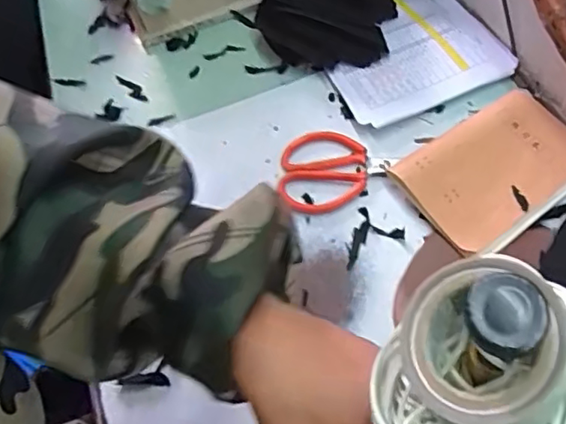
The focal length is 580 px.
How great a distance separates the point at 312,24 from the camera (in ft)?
2.324

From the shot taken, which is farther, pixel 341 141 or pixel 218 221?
pixel 341 141

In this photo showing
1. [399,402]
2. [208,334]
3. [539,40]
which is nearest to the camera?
[399,402]

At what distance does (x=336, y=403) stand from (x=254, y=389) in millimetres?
40

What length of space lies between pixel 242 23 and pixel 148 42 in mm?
126

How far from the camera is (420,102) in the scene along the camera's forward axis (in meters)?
0.671

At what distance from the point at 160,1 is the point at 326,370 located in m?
0.628

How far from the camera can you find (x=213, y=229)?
1.002 ft

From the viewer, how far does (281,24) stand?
2.393 ft

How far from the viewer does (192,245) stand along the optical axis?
0.303 m

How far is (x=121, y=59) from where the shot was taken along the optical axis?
33.27 inches

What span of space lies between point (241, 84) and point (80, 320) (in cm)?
47.5

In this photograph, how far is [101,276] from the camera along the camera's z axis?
33.2 cm

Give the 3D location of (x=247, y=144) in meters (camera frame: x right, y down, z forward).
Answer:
(-0.038, -0.082, 0.701)

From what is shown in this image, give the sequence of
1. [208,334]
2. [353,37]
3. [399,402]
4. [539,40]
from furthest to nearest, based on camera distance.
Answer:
1. [353,37]
2. [539,40]
3. [208,334]
4. [399,402]

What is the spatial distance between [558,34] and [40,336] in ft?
1.582

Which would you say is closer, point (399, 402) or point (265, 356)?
point (399, 402)

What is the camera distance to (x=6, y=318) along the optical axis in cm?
34.9

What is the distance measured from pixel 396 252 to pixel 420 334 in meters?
0.421

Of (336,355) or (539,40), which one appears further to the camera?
(539,40)

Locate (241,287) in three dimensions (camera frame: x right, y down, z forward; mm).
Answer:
(-17, 34, 294)

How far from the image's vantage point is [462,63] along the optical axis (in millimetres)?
687

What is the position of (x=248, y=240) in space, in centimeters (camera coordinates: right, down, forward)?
(-1.4, 1.3, 30.4)
